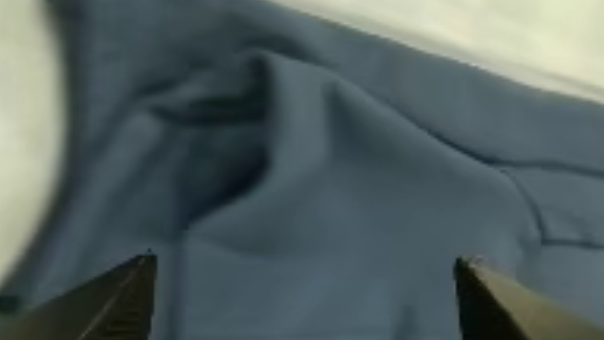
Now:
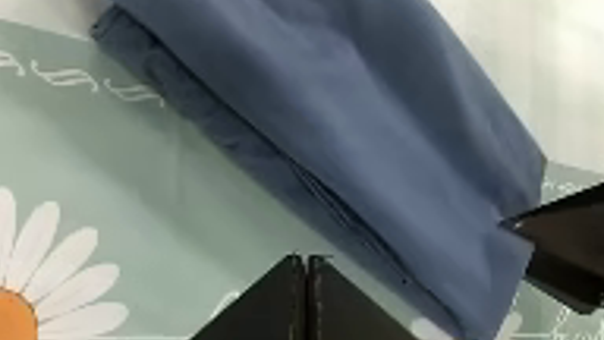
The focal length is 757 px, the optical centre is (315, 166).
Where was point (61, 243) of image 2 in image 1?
out of view
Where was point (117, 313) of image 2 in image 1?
out of view
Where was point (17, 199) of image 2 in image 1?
out of view
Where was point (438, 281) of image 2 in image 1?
out of view
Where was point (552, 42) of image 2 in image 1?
out of view
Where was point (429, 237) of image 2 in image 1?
out of view
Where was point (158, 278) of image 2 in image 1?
out of view
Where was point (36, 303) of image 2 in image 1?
out of view
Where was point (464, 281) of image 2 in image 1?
out of view
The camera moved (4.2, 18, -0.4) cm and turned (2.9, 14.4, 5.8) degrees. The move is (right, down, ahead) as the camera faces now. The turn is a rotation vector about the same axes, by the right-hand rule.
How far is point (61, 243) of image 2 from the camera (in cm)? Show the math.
In image 1: out of view, so can't triangulate
Estimated depth: about 32.9 cm
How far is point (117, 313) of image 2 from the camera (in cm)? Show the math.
In image 1: out of view, so can't triangulate
Estimated depth: about 34.3 cm
